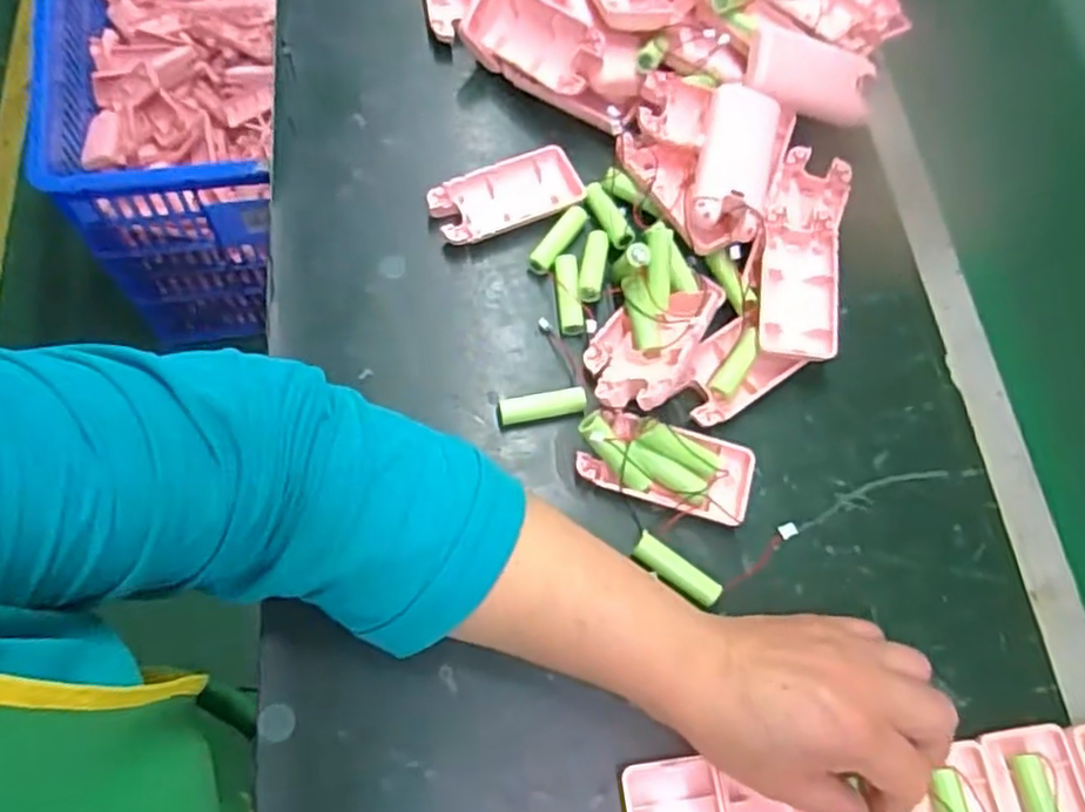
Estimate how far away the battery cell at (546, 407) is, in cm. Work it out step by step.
Edge pixels: (497, 415), (586, 399)
Actual span ≈ 5.2 cm
Span in pixels = √((586 - 497)² + (415 - 399)²) = 90 px
Focal length ≈ 780 px
Depth = focal length × actual span / span in pixels = 780 × 5.2 / 90 = 45.1 cm
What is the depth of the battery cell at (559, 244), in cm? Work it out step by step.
Edge pixels: (583, 208), (533, 271)
Actual span ≈ 5.0 cm
Span in pixels = √((583 - 533)² + (271 - 208)²) = 80 px
Depth = focal length × actual span / span in pixels = 780 × 5.0 / 80 = 48.8 cm
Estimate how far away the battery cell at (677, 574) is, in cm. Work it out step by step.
Edge pixels: (637, 542), (717, 601)
Actual span ≈ 5.3 cm
Span in pixels = √((717 - 637)² + (601 - 542)²) = 99 px
Depth = focal length × actual span / span in pixels = 780 × 5.3 / 99 = 41.8 cm
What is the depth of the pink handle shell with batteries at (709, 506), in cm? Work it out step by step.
Edge pixels: (576, 451), (748, 504)
Actual span ≈ 9.8 cm
Span in pixels = √((748 - 576)² + (504 - 451)²) = 180 px
Depth = focal length × actual span / span in pixels = 780 × 9.8 / 180 = 42.5 cm
